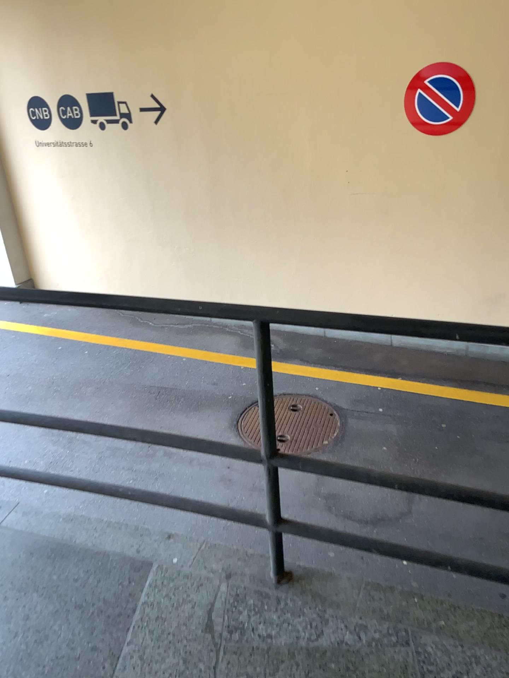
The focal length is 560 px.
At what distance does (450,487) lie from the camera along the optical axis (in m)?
1.48

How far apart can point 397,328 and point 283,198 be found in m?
3.86

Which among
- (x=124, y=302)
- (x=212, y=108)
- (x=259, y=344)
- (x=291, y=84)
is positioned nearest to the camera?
(x=259, y=344)

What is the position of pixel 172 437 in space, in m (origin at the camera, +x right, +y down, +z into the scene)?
(-0.24, 0.31, 1.63)

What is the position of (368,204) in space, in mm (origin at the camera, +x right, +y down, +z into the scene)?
(955, -1060, 4645)

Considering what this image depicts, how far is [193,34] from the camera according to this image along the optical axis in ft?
15.3

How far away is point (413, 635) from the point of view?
1.57 metres

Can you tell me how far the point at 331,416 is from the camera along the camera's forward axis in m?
4.15

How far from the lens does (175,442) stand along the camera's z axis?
5.30 ft

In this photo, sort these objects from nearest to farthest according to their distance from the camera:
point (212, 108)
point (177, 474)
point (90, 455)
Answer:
point (177, 474) → point (90, 455) → point (212, 108)

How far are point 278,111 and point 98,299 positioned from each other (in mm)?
3578

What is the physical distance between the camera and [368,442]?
3.79m

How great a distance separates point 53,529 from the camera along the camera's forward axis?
2.04 m

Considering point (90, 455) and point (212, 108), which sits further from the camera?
point (212, 108)

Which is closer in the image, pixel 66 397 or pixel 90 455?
pixel 90 455

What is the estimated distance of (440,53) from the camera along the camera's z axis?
12.9ft

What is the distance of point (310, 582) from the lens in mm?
1768

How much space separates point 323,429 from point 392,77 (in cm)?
264

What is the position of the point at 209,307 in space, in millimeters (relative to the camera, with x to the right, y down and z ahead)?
(-111, -62, 1412)

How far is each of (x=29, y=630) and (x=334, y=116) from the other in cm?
403

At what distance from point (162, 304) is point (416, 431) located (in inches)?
113

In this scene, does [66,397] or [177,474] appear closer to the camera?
[177,474]

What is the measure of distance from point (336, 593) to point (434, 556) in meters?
0.38
